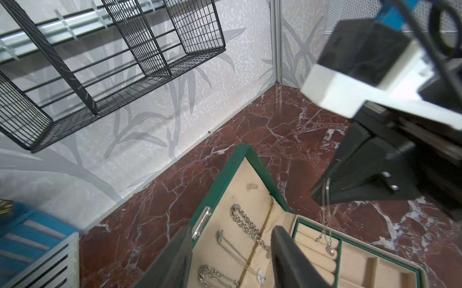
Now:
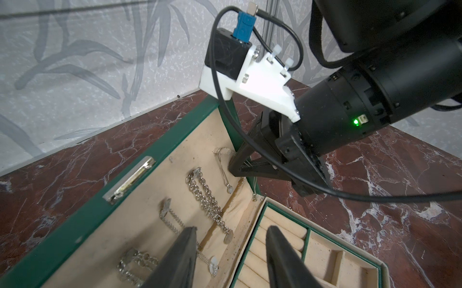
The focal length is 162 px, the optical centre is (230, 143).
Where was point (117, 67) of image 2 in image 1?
[162, 124]
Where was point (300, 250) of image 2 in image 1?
[335, 260]
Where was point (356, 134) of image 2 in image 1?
moved
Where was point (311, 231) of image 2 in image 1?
[343, 241]
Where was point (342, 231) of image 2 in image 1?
[381, 238]
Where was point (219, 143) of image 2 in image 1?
[249, 180]
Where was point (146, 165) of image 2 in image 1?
[207, 213]
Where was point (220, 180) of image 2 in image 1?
[254, 207]
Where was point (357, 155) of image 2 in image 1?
hidden
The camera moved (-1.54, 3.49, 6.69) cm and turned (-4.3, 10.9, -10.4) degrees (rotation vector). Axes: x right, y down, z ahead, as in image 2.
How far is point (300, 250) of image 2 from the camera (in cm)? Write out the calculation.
In image 1: (335, 260)
Lens distortion: small, but non-square pixels can throw off triangulation
Depth ≈ 21.7 cm
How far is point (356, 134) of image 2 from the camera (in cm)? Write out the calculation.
In image 1: it moved, so can't triangulate
Depth ≈ 12.8 cm
